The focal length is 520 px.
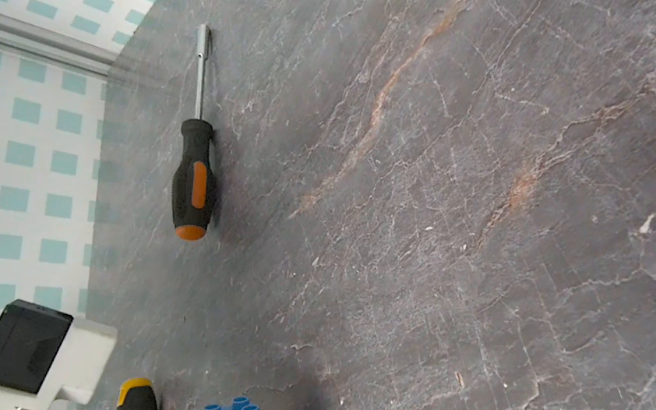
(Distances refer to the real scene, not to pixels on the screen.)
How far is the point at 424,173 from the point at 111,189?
0.573 metres

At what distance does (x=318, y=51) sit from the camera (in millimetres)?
366

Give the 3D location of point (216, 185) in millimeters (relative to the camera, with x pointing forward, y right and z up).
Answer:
(471, -88, 15)

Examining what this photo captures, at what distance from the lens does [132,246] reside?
0.635 m

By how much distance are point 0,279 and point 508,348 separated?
0.739m

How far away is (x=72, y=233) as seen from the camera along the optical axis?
0.823 m

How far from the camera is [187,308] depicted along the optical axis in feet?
1.574

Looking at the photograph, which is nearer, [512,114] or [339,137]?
[512,114]

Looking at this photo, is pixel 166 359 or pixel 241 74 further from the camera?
pixel 166 359

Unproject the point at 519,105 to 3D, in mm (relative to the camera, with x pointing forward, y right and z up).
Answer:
(217, 83, 40)

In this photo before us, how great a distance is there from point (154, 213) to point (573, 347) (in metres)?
0.491

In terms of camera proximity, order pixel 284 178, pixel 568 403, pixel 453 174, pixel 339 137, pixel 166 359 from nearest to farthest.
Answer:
pixel 568 403 < pixel 453 174 < pixel 339 137 < pixel 284 178 < pixel 166 359

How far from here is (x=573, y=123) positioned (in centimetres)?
19.3

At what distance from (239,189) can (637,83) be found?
0.316m

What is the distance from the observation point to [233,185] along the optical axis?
0.445m

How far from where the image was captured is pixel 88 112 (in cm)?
87.9

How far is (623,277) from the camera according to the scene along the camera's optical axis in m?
0.165

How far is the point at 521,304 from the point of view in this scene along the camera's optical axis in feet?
0.653

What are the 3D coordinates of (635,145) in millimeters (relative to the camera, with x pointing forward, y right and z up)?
(170, 110, 20)

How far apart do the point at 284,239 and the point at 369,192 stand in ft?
0.292

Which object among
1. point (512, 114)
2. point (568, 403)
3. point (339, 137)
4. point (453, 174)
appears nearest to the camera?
point (568, 403)

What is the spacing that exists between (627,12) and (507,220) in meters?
0.088

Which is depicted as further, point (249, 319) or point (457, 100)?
point (249, 319)
